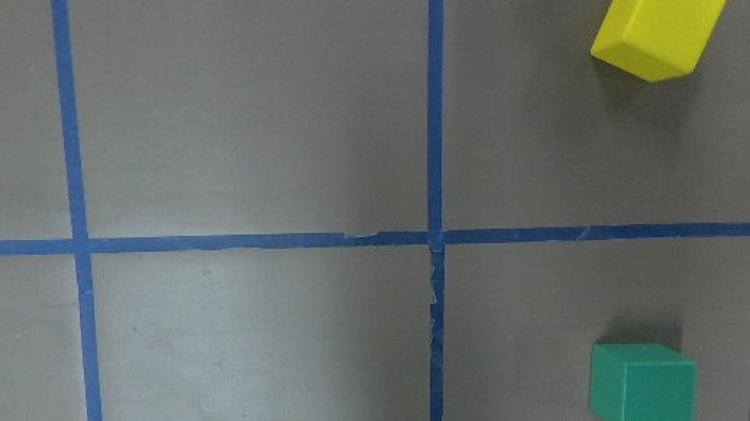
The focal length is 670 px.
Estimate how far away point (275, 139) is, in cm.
44.8
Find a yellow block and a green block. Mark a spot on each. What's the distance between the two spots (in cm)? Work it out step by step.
Yellow block: pixel (658, 22), depth ≈ 40.0 cm
Green block: pixel (643, 388), depth ≈ 43.8 cm
Gap in the image plane ≈ 22.6 cm
Depth gap = 43.8 − 40.0 = 3.8 cm
Straight-line distance = √(gap in the image plane² + depth gap²) = √(22.6² + 3.8²) = 22.9 cm
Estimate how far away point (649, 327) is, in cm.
48.2
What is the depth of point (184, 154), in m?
0.447
